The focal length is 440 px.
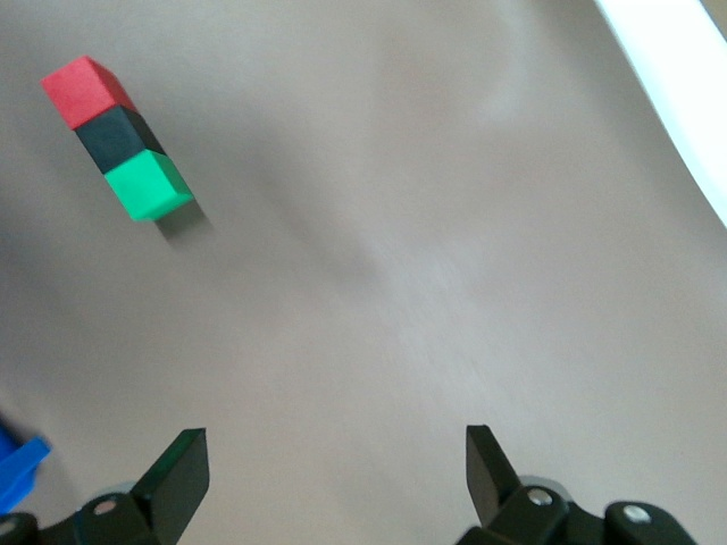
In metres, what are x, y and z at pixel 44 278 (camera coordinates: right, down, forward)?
(-0.242, 0.003, 0.328)

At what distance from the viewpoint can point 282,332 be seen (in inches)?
13.53

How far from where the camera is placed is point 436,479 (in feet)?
1.197

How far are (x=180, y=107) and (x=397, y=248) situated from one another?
0.630 feet

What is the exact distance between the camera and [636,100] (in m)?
0.340

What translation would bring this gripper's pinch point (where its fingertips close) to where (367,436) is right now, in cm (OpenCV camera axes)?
(1.2, 7.2, 19.4)

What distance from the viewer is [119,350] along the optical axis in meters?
0.338

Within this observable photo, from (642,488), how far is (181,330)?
40.9cm

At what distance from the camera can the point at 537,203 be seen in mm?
344

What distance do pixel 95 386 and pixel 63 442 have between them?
2.08 inches

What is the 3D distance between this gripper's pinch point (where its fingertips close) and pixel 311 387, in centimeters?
19.2

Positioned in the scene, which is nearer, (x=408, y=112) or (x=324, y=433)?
(x=408, y=112)

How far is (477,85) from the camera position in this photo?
33.2 centimetres

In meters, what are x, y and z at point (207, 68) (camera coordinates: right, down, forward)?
(-0.117, -0.151, 0.320)

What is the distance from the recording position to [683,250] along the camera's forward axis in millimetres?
355

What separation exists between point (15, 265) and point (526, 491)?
0.378 meters

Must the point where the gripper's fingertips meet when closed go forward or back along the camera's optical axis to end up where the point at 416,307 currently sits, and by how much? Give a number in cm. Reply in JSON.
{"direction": "forward", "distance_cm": 18.4}

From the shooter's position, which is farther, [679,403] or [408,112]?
[679,403]

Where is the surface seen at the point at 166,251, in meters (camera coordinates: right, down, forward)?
(-0.151, -0.017, 0.332)

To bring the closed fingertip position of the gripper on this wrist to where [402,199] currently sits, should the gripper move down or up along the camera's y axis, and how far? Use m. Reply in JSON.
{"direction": "up", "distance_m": 0.117}

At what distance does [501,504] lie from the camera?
11.1cm

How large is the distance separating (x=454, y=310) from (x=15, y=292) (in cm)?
33.6

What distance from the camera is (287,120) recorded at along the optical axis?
32.7cm

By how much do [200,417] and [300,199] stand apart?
190mm

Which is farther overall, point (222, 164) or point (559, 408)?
point (559, 408)
